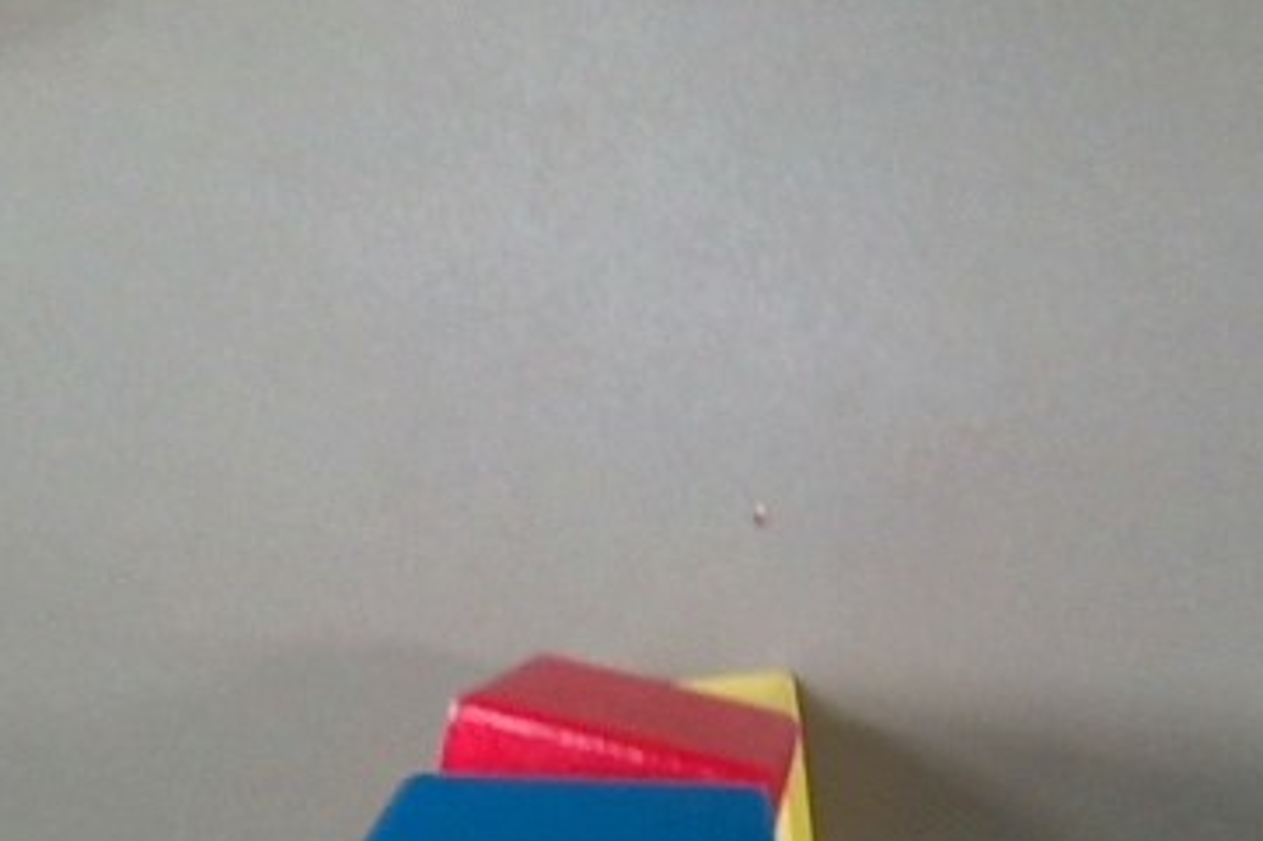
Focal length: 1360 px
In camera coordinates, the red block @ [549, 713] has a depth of 21 centimeters.
